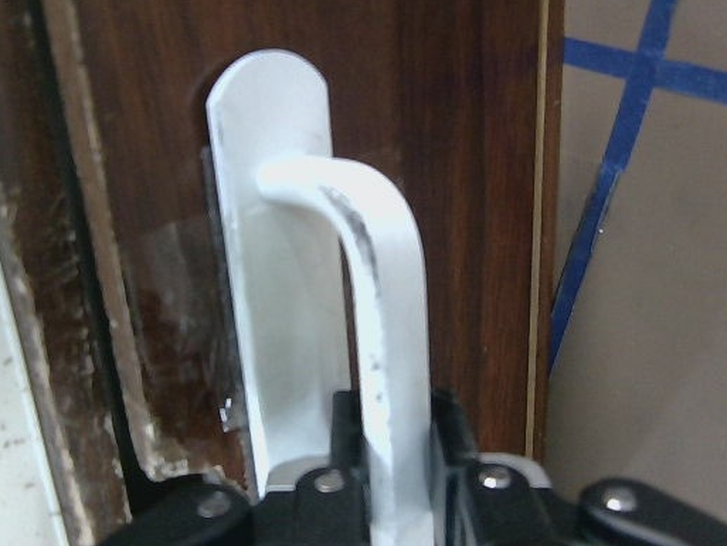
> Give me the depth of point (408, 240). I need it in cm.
approximately 12.4 centimeters
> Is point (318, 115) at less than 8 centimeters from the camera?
no
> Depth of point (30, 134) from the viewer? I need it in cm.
approximately 12.1 centimeters
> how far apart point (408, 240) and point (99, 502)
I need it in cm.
approximately 9.2 centimeters
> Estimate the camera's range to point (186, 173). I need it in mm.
approximately 128 millimeters
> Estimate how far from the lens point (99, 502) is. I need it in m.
approximately 0.147 meters
